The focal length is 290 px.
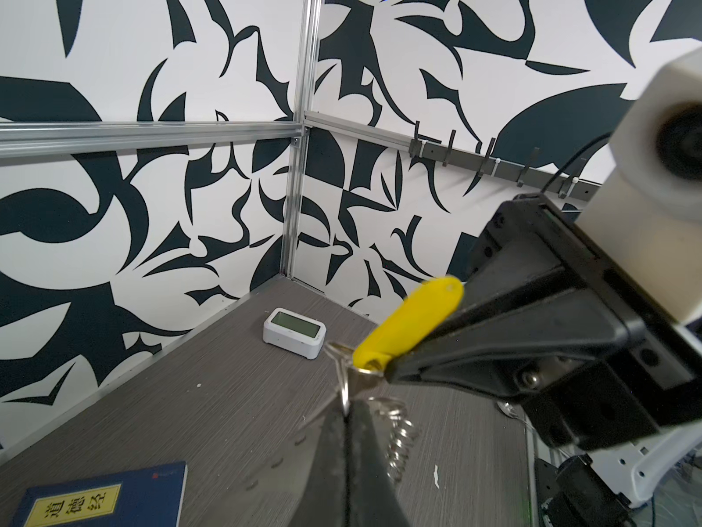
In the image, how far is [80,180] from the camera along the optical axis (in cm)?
40.7

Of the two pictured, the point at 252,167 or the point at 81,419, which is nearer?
the point at 81,419

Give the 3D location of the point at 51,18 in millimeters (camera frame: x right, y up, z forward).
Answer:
(-347, 265, 322)

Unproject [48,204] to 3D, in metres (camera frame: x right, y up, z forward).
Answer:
(-0.411, 0.075, 0.386)

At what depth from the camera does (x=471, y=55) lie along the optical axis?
583 mm

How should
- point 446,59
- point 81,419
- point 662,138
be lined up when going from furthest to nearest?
point 446,59
point 81,419
point 662,138

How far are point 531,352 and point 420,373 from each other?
4.1 centimetres

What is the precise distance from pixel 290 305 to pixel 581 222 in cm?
74.9

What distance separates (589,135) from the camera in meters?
0.551

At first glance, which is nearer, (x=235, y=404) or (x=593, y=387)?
(x=593, y=387)

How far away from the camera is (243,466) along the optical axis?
0.472 meters

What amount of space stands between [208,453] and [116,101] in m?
0.517

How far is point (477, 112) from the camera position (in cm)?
61.3

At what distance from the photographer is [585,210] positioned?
0.448ft

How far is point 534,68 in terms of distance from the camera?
550 mm

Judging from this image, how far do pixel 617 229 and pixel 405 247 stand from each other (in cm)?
66.4

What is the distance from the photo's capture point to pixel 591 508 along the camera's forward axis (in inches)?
16.25

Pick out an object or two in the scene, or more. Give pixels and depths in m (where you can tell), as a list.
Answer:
- white clock [295, 332]: 0.673 m
- yellow tag [410, 322]: 0.108 m
- keyring [400, 438]
